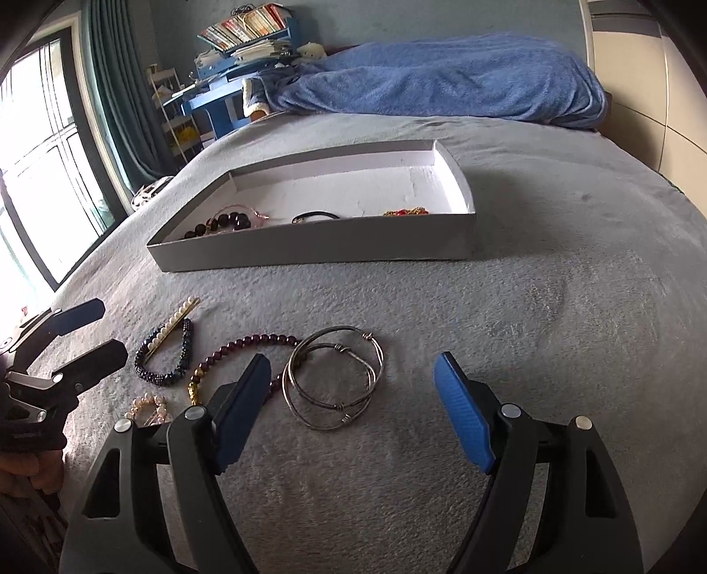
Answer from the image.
[request] What's the difference between how far the grey cardboard tray located at column 318, row 247 is and how far the point at column 251, row 484 is from the camera?
[reply] by 9.6 cm
[request] Determine whether the point at column 160, row 285 is positioned at a distance of less than 10 cm from the camera.
[reply] no
[request] Out of the point at column 289, row 113 and the point at column 263, row 215, which is closer in?
[reply] the point at column 263, row 215
[request] How far into the scene is the point at column 556, row 247, counting from the camera?
[reply] Estimated at 17.5 cm.
